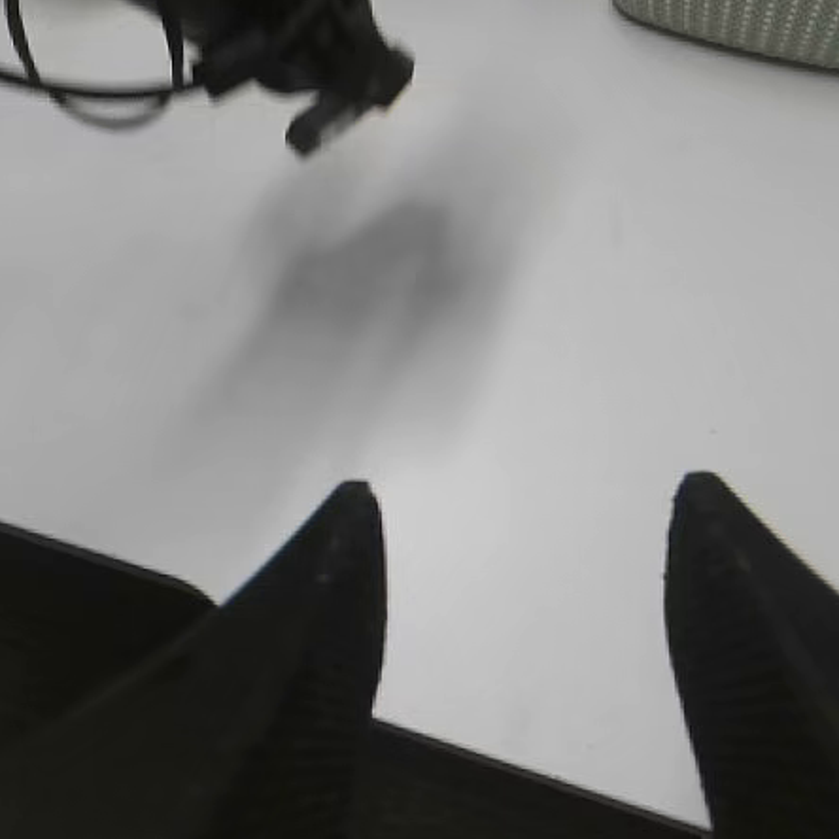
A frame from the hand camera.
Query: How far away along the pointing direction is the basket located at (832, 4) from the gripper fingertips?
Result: Roughly 35 centimetres ahead of the tips.
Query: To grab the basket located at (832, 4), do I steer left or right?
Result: My answer: right.
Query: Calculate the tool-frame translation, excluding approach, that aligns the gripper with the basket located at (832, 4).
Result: Move the gripper 14 centimetres to the right and 4 centimetres up.
